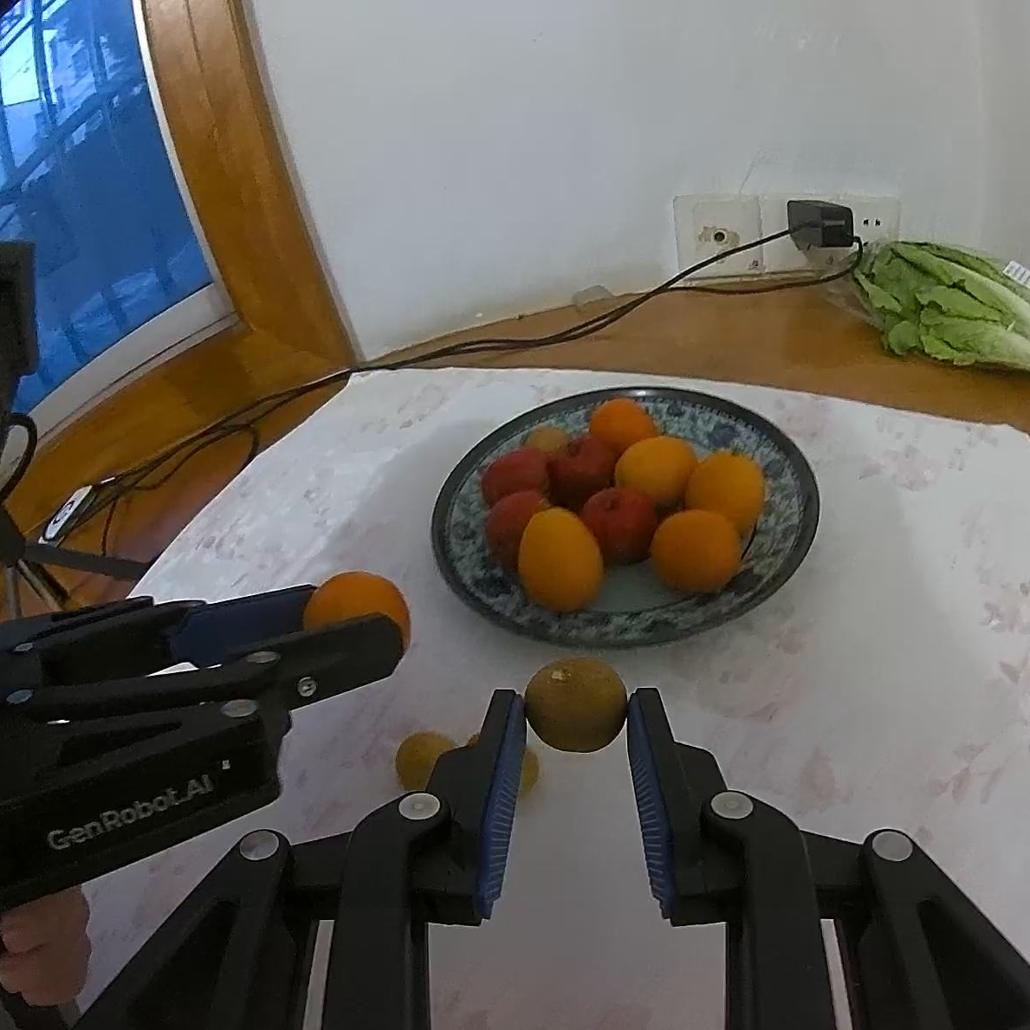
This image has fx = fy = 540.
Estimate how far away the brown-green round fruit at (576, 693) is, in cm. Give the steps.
Physical size ≈ 2.1 cm
Opposite edges: (576, 658), (576, 752)
Apparent size = 752 - 658 = 94 px
Distance = focal length × physical size / apparent size = 540 × 2.1 / 94 = 12.1 cm
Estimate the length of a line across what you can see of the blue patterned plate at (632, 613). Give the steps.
Physical size ≈ 17.0 cm
Opposite edges: (432, 523), (819, 512)
Apparent size = √((819 - 432)² + (523 - 512)²) = 387 px
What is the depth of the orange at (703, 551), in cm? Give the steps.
Physical size ≈ 3.4 cm
Opposite edges: (651, 551), (741, 551)
Apparent size = 741 - 651 = 90 px
Distance = focal length × physical size / apparent size = 540 × 3.4 / 90 = 20.4 cm
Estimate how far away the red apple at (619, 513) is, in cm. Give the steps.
Physical size ≈ 3.2 cm
Opposite edges: (605, 489), (645, 559)
Apparent size = √((645 - 605)² + (559 - 489)²) = 81 px
Distance = focal length × physical size / apparent size = 540 × 3.2 / 81 = 21.3 cm
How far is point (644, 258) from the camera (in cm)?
45.0
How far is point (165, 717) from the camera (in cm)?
7.2
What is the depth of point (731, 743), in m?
0.168
